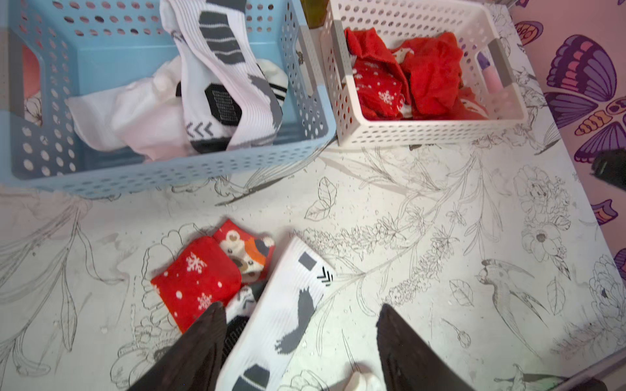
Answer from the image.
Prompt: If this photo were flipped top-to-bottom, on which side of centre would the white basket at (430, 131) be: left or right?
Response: right

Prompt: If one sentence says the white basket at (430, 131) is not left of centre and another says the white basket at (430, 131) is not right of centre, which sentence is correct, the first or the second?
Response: the first

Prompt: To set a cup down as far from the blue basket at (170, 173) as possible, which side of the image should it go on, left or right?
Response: right

